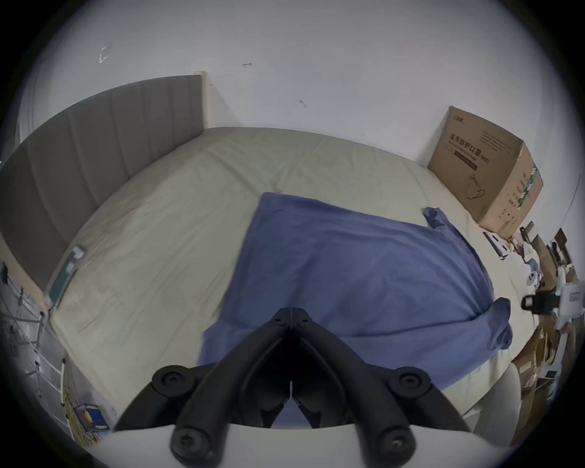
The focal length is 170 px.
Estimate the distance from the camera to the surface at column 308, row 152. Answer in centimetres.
62.1
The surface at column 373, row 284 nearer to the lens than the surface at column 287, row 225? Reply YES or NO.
YES
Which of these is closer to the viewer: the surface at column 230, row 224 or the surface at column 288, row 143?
surface at column 230, row 224
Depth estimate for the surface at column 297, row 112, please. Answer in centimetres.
81.9
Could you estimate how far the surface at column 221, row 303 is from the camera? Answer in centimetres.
20.4
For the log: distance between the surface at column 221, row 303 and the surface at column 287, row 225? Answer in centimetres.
17.8
